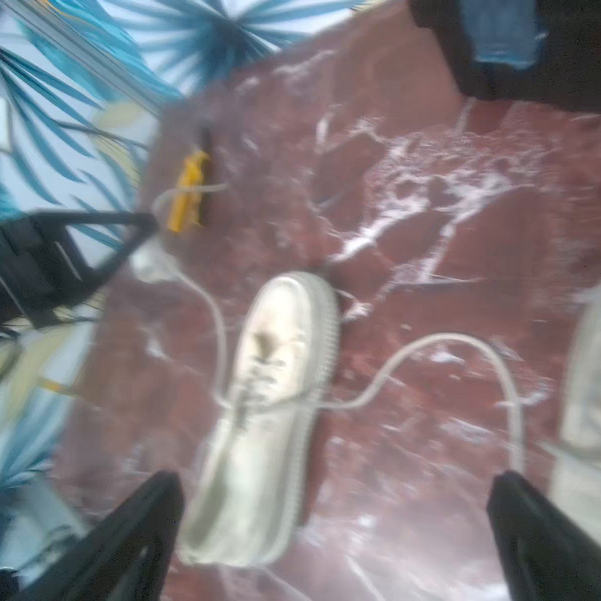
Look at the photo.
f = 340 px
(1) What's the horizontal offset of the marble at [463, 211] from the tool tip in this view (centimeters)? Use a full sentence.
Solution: Centering the tool tip on the marble at [463, 211] calls for a sideways translation of 11.4 cm right.
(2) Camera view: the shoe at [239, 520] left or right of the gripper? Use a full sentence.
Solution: To line up with the shoe at [239, 520], the gripper must shift left.
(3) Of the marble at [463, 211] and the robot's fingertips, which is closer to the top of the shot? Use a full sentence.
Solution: The marble at [463, 211] is closer to the top edge than the robot's fingertips.
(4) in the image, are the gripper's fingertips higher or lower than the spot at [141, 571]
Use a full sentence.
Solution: In the image, the gripper's fingertips appear higher than the spot at [141, 571].
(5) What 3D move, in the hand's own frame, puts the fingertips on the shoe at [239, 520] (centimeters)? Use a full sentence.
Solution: The gripper should go 7.6 cm left, 18.2 cm down and 10.3 cm forward.
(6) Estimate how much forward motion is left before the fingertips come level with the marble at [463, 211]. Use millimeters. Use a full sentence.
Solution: The forward offset of the marble at [463, 211] from the gripper's fingertips along the gripper's axis is 239 mm.
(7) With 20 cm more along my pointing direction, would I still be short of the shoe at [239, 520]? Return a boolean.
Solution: False
